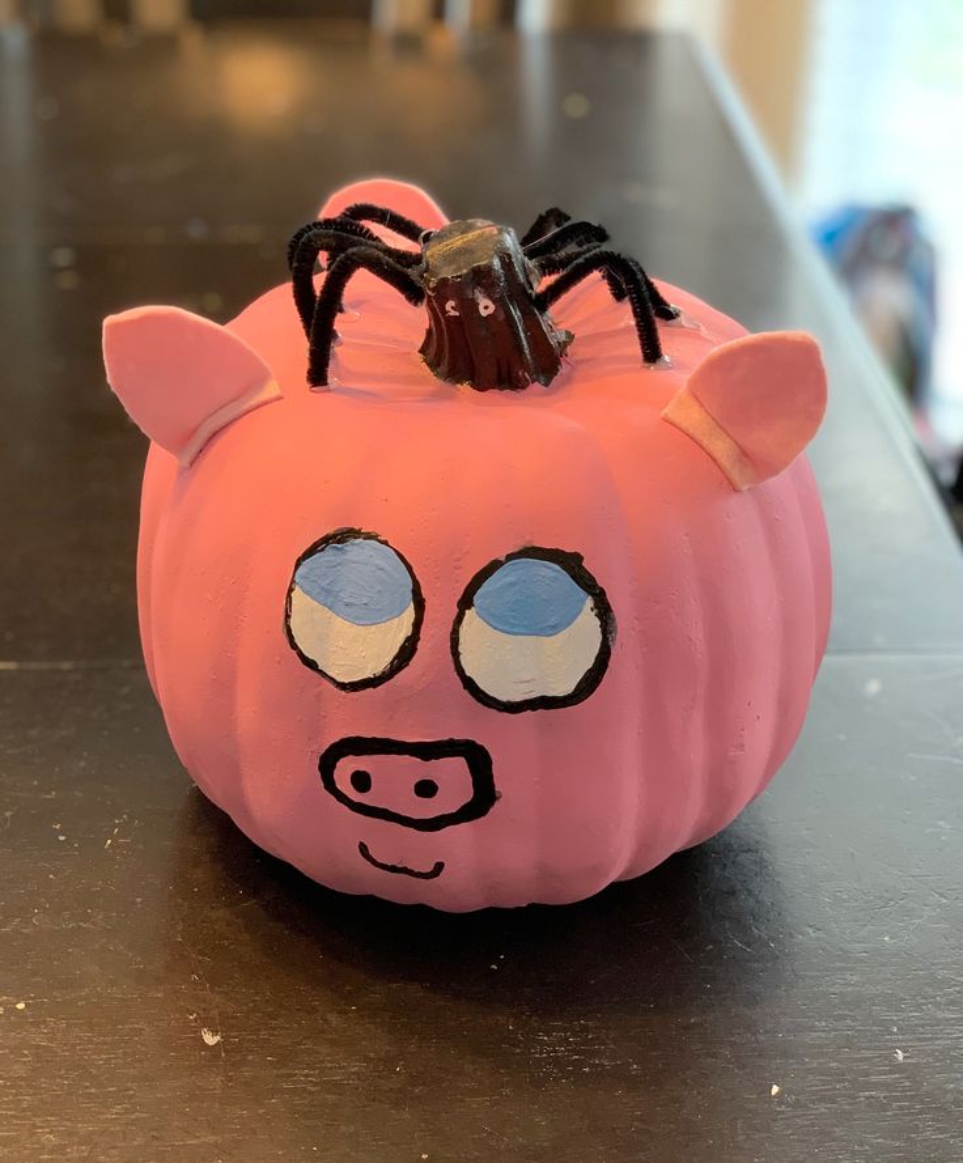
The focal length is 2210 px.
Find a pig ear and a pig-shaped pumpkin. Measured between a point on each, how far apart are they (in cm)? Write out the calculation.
Pig ear: pixel (182, 376), depth: about 77.9 cm
Pig-shaped pumpkin: pixel (476, 573), depth: about 74.6 cm
Offset across the image: about 12.5 cm
Depth offset = 77.9 - 74.6 = 3.3 cm
Total distance = sqrt(offset across the image^2 + depth offset^2) = sqrt(12.5^2 + 3.3^2) = 12.9 cm
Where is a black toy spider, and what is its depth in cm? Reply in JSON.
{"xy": [471, 289], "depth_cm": 77.1}
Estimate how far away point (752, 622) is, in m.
0.785
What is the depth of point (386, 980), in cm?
83.5
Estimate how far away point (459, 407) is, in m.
0.779
